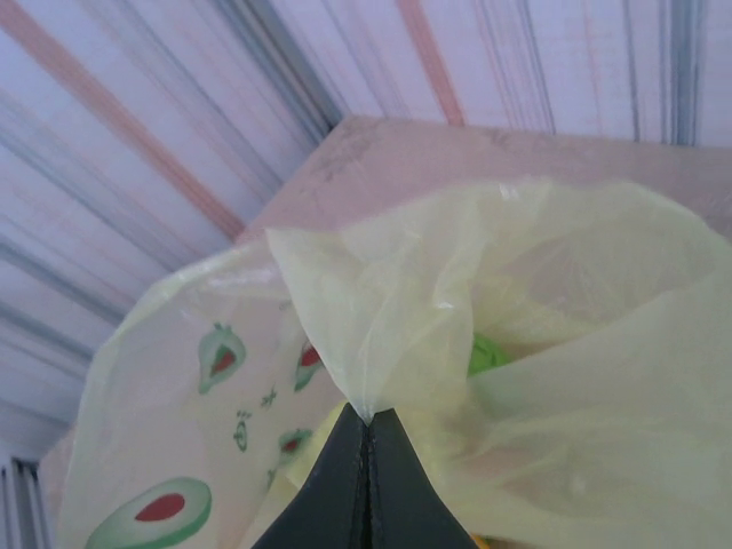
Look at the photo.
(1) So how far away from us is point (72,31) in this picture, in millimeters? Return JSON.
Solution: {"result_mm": 563}
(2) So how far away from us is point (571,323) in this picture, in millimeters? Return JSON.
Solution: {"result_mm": 346}
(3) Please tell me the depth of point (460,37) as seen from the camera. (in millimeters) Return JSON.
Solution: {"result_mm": 485}
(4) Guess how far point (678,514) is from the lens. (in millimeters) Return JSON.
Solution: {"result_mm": 252}
